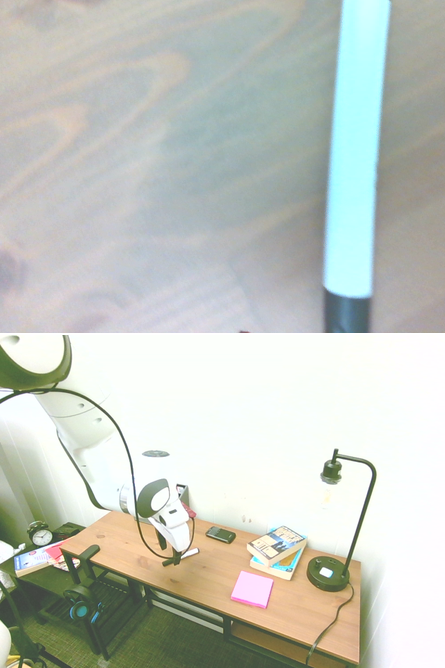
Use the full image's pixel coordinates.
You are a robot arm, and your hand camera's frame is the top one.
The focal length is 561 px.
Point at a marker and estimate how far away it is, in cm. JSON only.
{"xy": [356, 148], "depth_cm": 17.6}
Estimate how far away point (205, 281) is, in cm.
18.7
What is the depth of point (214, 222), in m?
0.188
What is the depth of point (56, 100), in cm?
19.3
